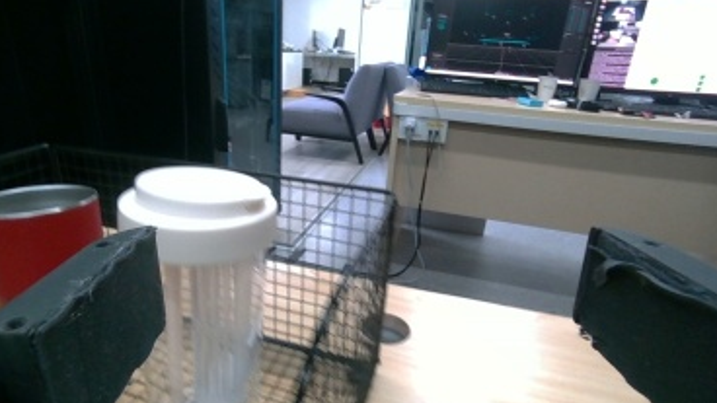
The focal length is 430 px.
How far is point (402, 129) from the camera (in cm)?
151.5
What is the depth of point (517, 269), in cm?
187.1
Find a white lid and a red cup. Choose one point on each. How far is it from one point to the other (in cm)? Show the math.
White lid: pixel (207, 207), depth ≈ 21.4 cm
Red cup: pixel (34, 224), depth ≈ 28.4 cm
Gap in the image plane ≈ 13.9 cm
Depth gap = 28.4 - 21.4 = 7.0 cm
Straight-line distance = sqrt(gap in the image plane^2 + depth gap^2) = sqrt(13.9^2 + 7.0^2) = 15.6 cm
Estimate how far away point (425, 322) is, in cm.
43.3
